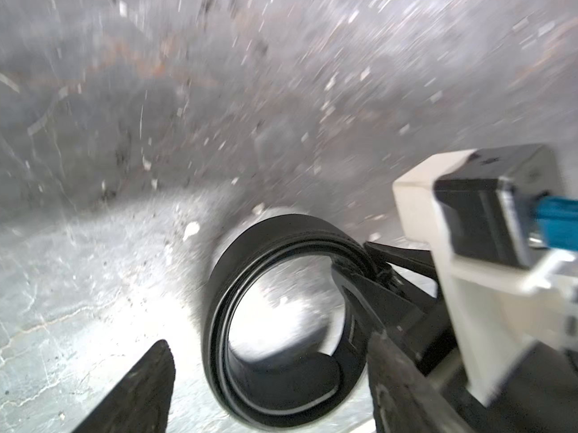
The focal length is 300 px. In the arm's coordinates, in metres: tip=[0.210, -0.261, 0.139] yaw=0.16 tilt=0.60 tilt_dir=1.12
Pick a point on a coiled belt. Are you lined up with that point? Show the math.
Coiled belt: pixel (215, 321)
Going straight down, the gripper lands at: (221, 294)
Offset right in the image: about -0.003 m
Offset up in the image: about -0.014 m
Image right, in the arm's axes = (cos(yaw), sin(yaw)) = (cos(0.16), sin(0.16)) = (0.987, 0.159)
Image up, in the arm's axes = (-sin(yaw), cos(yaw)) = (-0.159, 0.987)
Move = offset right * image right + offset up * image up = -0.003 * (0.987, 0.159) + (-0.014) * (-0.159, 0.987) = (-0.001, -0.014) m
Target = tip + move = (0.210, -0.261) + (-0.001, -0.014) = (0.209, -0.275) m
Distance to move = sqrt((-0.001)^2 + (-0.014)^2) = 0.014 m
Lined up (within 0.02 m)? 0.014 < 0.02, so yes
